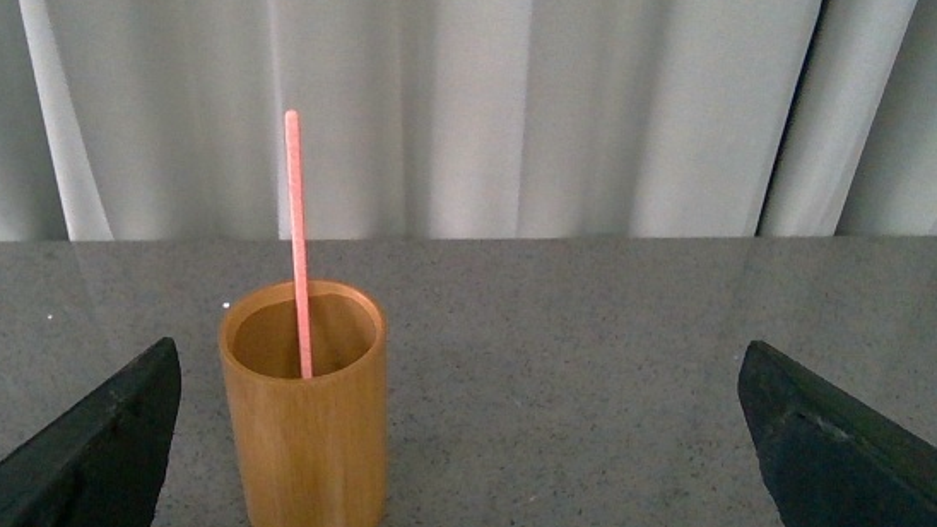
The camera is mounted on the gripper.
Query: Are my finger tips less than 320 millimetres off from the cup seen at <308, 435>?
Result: Yep.
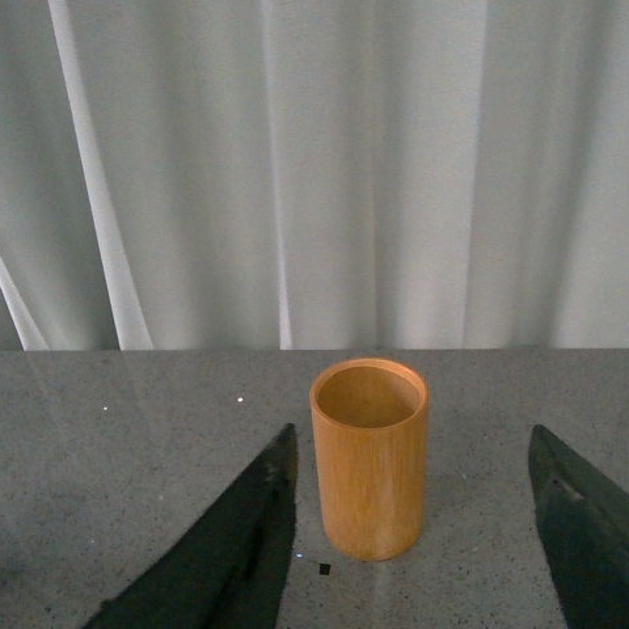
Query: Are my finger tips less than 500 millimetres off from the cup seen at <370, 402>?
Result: Yep.
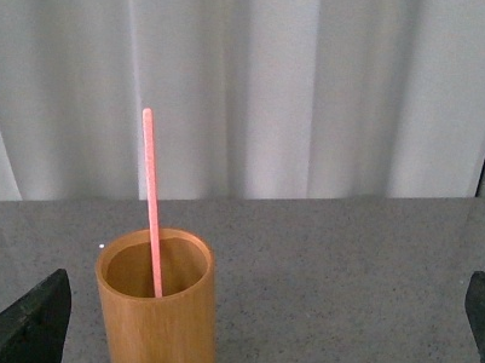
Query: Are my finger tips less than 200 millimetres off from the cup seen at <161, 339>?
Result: Nope.
